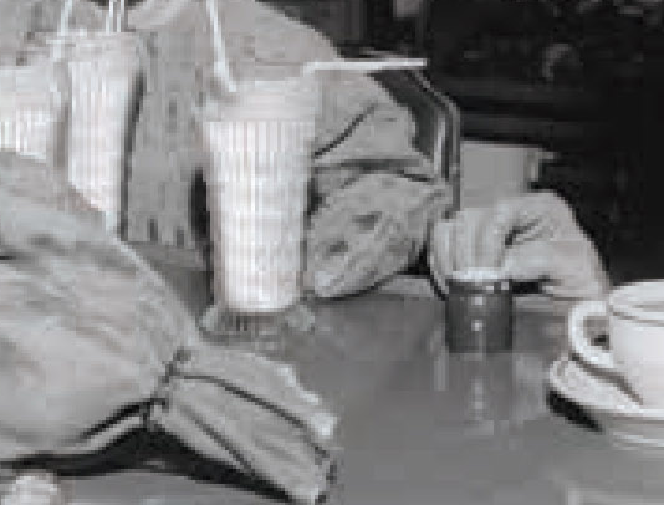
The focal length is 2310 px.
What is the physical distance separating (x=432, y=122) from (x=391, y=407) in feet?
3.32

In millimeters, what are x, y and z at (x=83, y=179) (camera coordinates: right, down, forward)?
(-222, -66, 2084)

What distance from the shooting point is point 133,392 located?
5.06 ft

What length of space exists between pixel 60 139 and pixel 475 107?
317 cm

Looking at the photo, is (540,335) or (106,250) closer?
(106,250)

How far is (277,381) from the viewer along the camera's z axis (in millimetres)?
1596

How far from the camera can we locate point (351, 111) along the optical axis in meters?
2.40

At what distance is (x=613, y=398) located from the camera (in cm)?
169

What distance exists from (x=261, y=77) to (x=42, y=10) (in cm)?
125

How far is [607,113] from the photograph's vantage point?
16.2 feet

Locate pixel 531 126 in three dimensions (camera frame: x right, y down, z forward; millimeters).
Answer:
(439, -277, 5056)

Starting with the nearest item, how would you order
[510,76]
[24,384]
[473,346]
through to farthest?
[24,384]
[473,346]
[510,76]

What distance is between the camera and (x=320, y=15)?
7845mm

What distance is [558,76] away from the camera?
196 inches

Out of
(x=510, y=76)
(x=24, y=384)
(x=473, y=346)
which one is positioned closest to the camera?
(x=24, y=384)

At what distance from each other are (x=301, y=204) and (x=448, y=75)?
317cm

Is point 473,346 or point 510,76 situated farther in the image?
point 510,76

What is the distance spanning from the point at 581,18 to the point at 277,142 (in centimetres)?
295

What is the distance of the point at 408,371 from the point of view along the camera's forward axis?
1887 millimetres

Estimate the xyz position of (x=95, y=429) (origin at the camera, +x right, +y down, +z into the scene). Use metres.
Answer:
(-0.16, 0.12, 1.57)

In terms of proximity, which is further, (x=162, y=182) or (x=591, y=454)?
(x=162, y=182)

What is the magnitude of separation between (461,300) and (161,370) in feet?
1.48

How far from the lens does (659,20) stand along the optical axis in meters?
4.68
